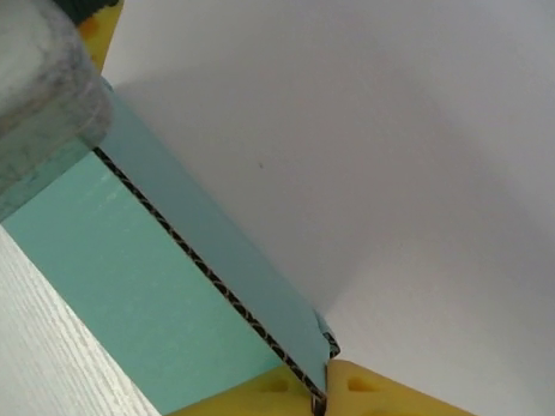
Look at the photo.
(1) For this image, determine the depth of pixel (468, 118). Use inches. Round it. Just the number.
Solution: 8
(2) Depth of pixel (434, 186) from the viewer in inches? Round it. Just the number.
Solution: 8
(3) Checking: how far is pixel (357, 155) from pixel (522, 151) in inches? Round it. Just the number.
Solution: 3
(4) What's the depth of pixel (296, 242) in this frame in inches? Round it. Just the number.
Solution: 8
(5) Compute the depth of pixel (349, 323) in camera coordinates. Use inches. Round it. Just the number.
Solution: 8
(6) Estimate depth: pixel (522, 151). Use inches. Round it. Just the number.
Solution: 8
